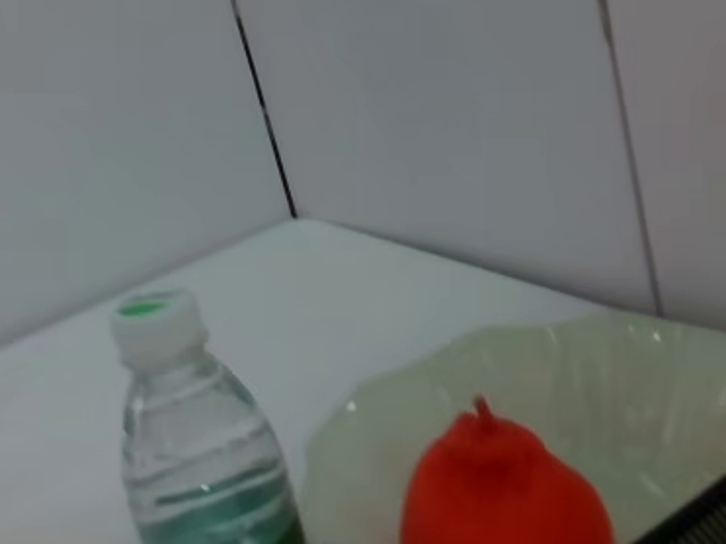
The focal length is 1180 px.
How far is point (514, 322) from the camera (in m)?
0.731
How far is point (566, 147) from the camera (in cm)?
71.0
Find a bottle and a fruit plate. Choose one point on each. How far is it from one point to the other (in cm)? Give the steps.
Bottle: at (213, 513), depth ≈ 42.5 cm
Fruit plate: at (656, 406), depth ≈ 55.2 cm
Difference in the image plane ≈ 19.6 cm
Depth difference = 55.2 - 42.5 = 12.7 cm
Distance = sqrt(difference in the image plane^2 + depth difference^2) = sqrt(19.6^2 + 12.7^2) = 23.4 cm
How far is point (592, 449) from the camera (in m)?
0.567
